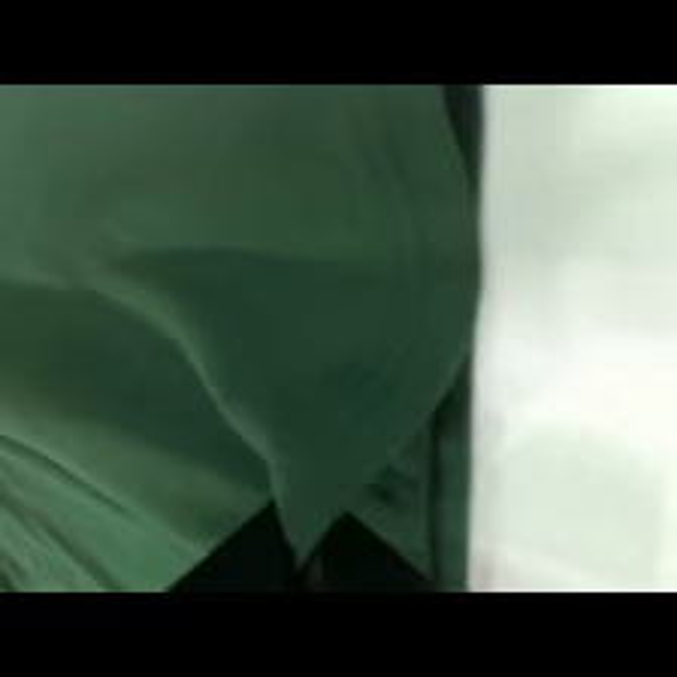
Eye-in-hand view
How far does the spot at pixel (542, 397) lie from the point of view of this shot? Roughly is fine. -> 17 centimetres
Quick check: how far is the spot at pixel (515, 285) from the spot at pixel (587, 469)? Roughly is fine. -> 5 centimetres
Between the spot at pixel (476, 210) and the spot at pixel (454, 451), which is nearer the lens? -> The spot at pixel (476, 210)
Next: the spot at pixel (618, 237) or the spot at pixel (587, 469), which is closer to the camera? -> The spot at pixel (618, 237)
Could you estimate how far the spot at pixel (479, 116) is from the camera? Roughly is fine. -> 15 centimetres
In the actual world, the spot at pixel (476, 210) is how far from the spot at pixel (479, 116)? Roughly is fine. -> 2 centimetres
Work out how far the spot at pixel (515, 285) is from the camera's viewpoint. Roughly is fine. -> 16 centimetres
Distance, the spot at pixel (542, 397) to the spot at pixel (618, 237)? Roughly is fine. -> 4 centimetres
